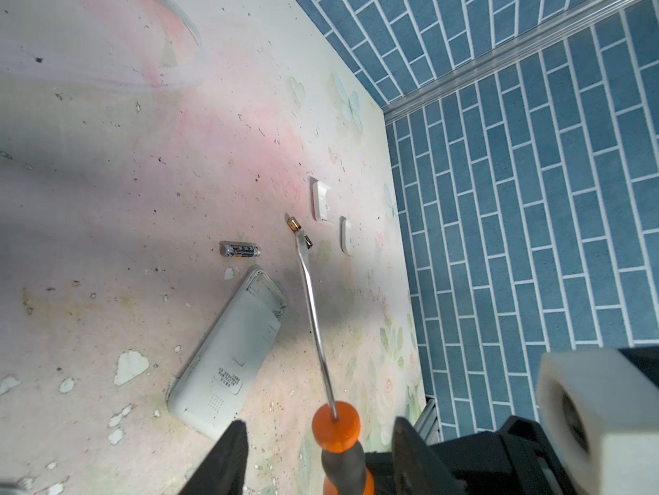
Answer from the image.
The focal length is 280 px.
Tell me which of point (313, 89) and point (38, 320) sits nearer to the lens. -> From the camera's viewpoint, the closer of point (313, 89) and point (38, 320) is point (38, 320).
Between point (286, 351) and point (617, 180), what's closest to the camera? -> Between point (617, 180) and point (286, 351), the nearer to the camera turns out to be point (286, 351).
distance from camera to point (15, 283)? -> The distance between the camera and point (15, 283) comes out to 136 millimetres.
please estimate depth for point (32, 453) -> In camera coordinates, point (32, 453) has a depth of 126 millimetres.
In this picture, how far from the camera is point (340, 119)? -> Point (340, 119) sits 524 millimetres from the camera.
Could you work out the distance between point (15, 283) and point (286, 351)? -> The actual distance between point (15, 283) and point (286, 351) is close to 214 millimetres.
